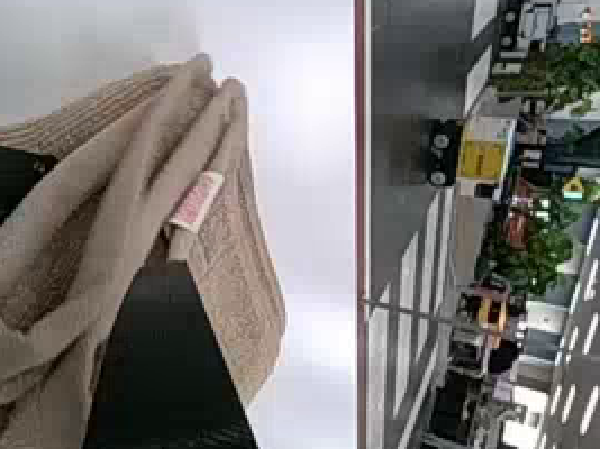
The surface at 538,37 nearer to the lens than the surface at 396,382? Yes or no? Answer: No.
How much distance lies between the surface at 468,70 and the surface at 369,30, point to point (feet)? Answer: 10.0 feet.
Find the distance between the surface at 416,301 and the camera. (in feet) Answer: 16.3 feet.
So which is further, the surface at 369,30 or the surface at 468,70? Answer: The surface at 468,70.
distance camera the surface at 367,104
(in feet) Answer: 9.4 feet.
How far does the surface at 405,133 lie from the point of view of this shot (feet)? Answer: 12.1 feet.
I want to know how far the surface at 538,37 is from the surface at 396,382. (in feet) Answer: 20.0 feet.
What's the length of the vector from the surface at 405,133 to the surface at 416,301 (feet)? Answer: 6.4 feet.
